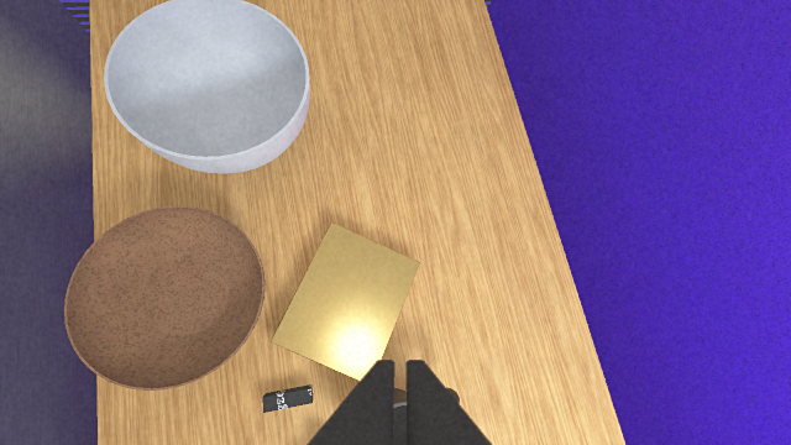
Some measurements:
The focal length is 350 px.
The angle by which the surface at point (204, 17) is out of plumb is 6 deg.
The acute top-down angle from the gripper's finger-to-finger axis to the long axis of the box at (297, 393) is 9 deg.
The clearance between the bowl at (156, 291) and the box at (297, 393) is 0.056 m.
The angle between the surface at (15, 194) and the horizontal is 90 deg.
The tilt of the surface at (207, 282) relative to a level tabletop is 0 deg.
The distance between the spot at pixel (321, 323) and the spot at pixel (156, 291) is 0.194 m.
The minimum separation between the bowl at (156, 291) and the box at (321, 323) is 0.025 m.
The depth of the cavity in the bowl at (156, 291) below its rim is 0.044 m.
